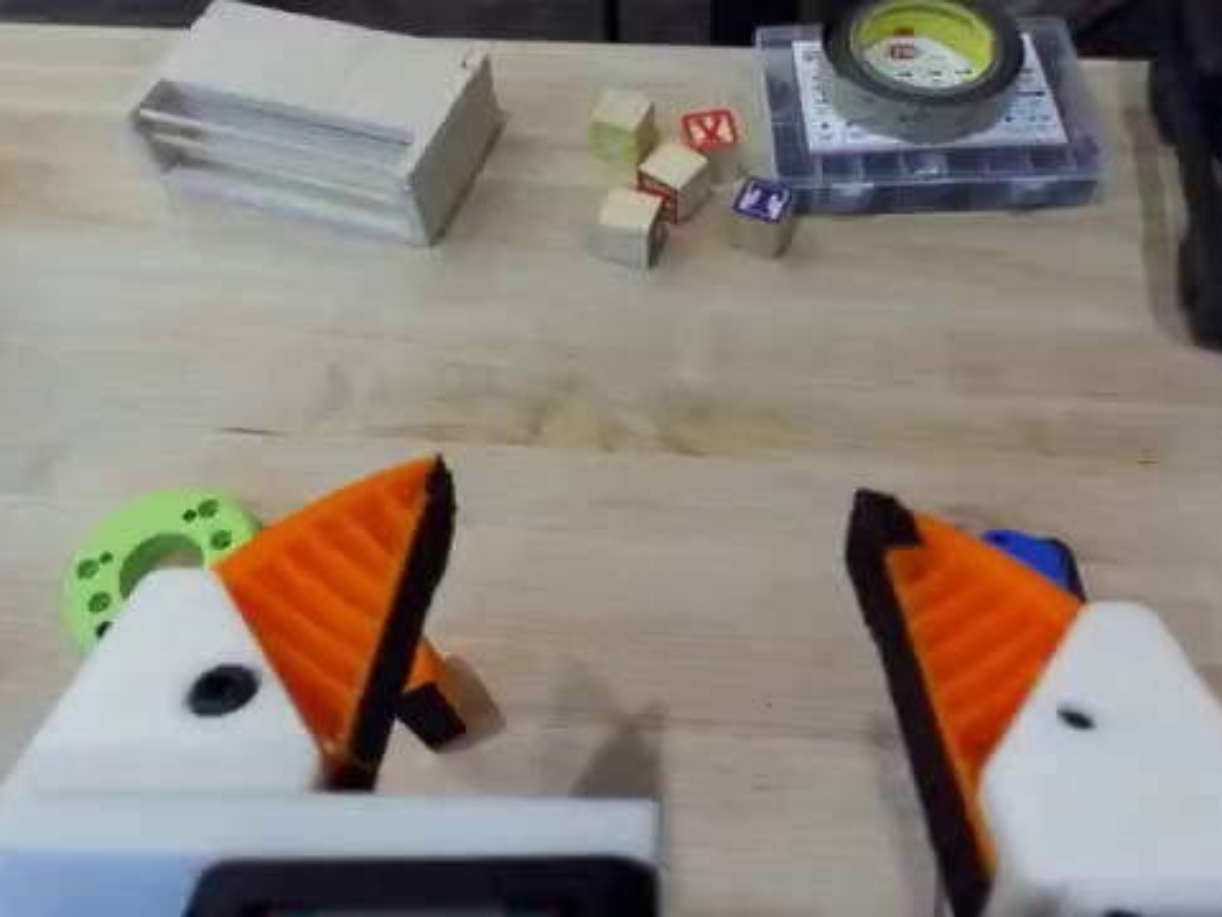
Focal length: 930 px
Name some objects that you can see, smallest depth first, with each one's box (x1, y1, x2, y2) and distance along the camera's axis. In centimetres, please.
blue plastic object: [980, 530, 1087, 601]; 40.5 cm
green plastic ring: [64, 489, 260, 650]; 43.7 cm
wooden letter block: [591, 188, 667, 267]; 50.9 cm
wooden letter block: [728, 178, 797, 257]; 51.2 cm
clear plastic organizer box: [756, 18, 1105, 217]; 52.2 cm
wooden letter block: [636, 143, 710, 224]; 52.7 cm
wooden box: [130, 0, 502, 245]; 53.2 cm
wooden letter block: [680, 110, 741, 183]; 54.4 cm
wooden letter block: [591, 89, 657, 173]; 55.0 cm
roll of tape: [822, 0, 1023, 143]; 55.7 cm

